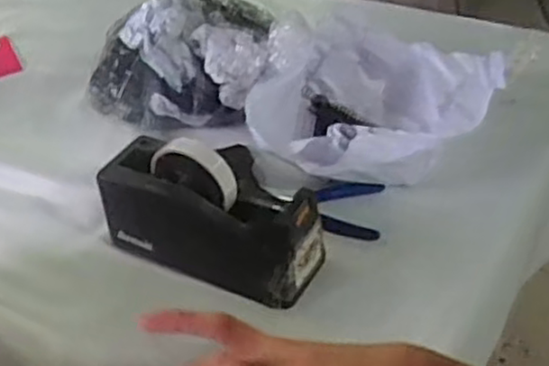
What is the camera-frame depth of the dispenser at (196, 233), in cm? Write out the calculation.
Edges: (99, 171), (326, 256)
Real span across the view ≈ 22.3 cm
Span in pixels = √((326 − 99)² + (256 − 171)²) = 242 px
Focal length ≈ 710 px
Depth = focal length × real span ÷ span in pixels = 710 × 22.3 ÷ 242 = 65.4 cm
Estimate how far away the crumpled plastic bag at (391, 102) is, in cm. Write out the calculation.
Edges: (259, 82), (474, 130)
Real span across the view ≈ 24.1 cm
Span in pixels = √((474 − 259)² + (130 − 82)²) = 220 px
Depth = focal length × real span ÷ span in pixels = 710 × 24.1 ÷ 220 = 77.8 cm
